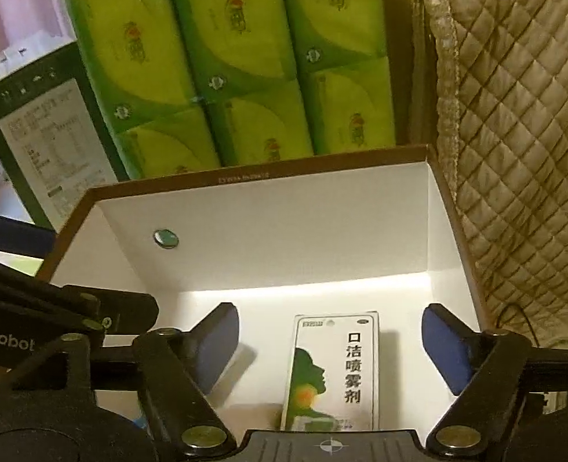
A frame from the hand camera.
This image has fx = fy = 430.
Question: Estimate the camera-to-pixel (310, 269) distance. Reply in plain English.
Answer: Somewhere near 0.336 m.

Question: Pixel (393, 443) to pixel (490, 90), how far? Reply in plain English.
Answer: Approximately 0.431 m.

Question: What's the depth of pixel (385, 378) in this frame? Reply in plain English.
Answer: 0.275 m, roughly.

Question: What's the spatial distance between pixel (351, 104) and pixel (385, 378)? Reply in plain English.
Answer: Estimated: 0.233 m.

